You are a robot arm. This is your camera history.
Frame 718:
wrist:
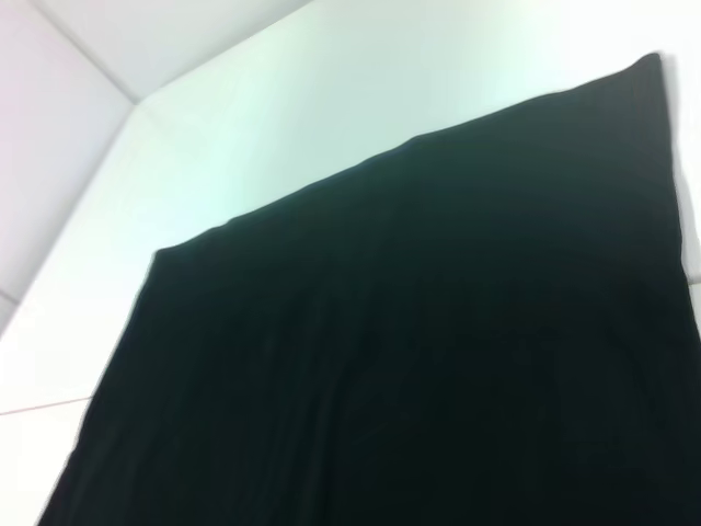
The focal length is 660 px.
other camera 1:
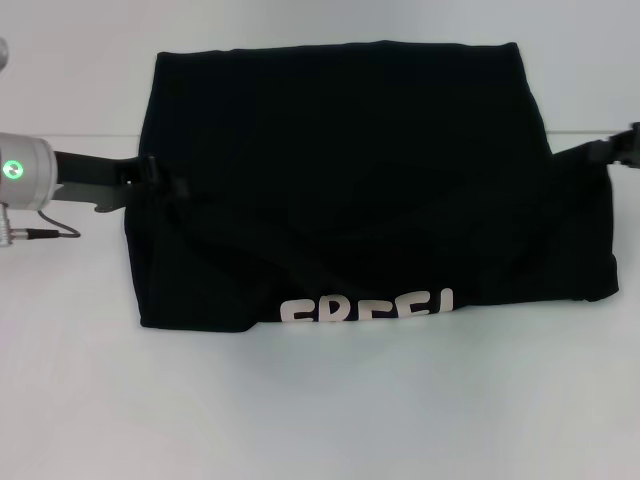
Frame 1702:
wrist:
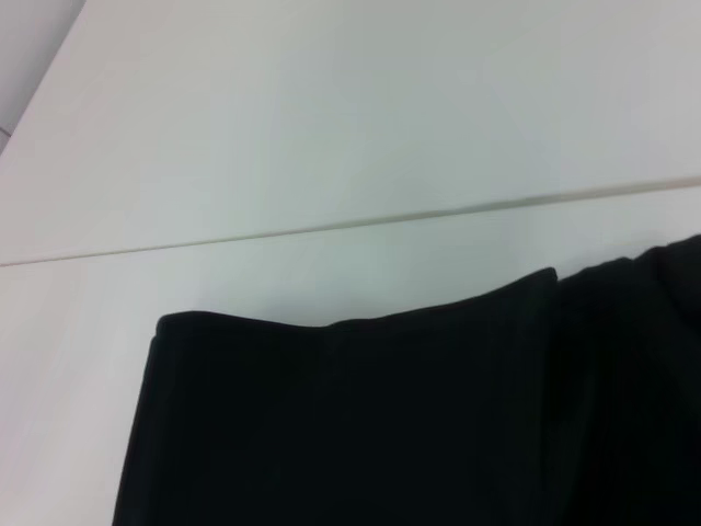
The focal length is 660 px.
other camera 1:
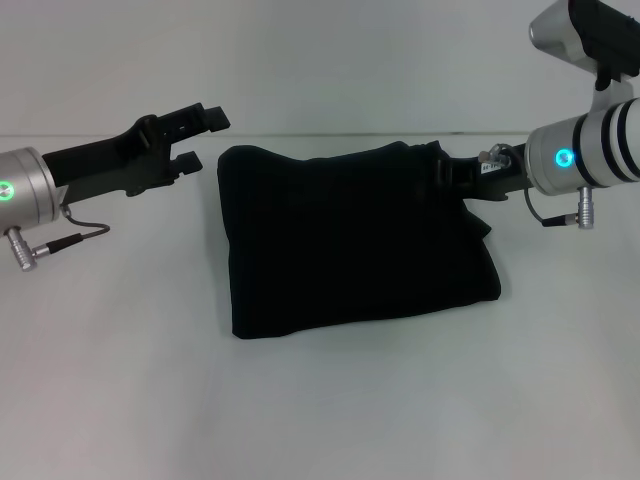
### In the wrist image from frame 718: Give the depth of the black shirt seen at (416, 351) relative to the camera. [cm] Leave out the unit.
42.4

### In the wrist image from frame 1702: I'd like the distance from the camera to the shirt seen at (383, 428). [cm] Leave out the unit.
29.3

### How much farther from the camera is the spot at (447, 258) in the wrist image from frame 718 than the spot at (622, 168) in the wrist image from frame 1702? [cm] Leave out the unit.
14.5

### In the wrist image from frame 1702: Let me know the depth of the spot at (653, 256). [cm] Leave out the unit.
28.4

